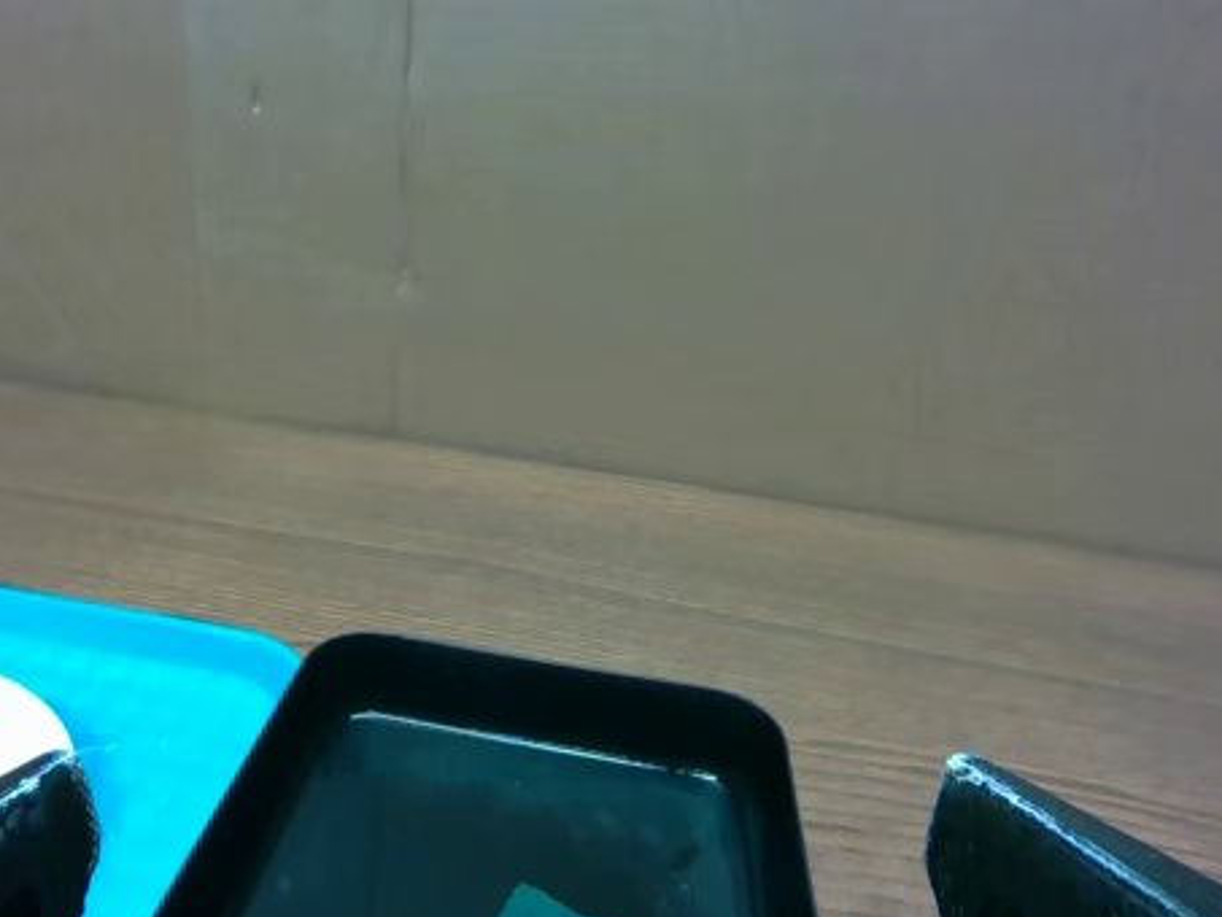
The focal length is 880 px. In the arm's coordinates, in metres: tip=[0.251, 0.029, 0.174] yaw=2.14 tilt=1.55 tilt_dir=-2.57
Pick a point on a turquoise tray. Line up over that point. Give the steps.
Turquoise tray: at (157, 686)
Spot straight below the gripper: below the image
Error right in the image ≈ -0.137 m
Error up in the image ≈ 0.231 m
Image right, in the arm's axes = (cos(yaw), sin(yaw)) = (cos(2.14), sin(2.14)) = (-0.539, 0.842)
Image up, in the arm's axes = (-sin(yaw), cos(yaw)) = (-0.842, -0.539)
Move = error right × image right + error up × image up = -0.137 × (-0.539, 0.842) + 0.231 × (-0.842, -0.539) = (-0.121, -0.240) m
Goal = tip + move = (0.251, 0.029) + (-0.121, -0.240) = (0.130, -0.211) m
Length of the move = √((-0.121)² + (-0.240)²) = 0.269 m
Lined up before moving (within 0.02 m)? 0.269 ≥ 0.02, so no
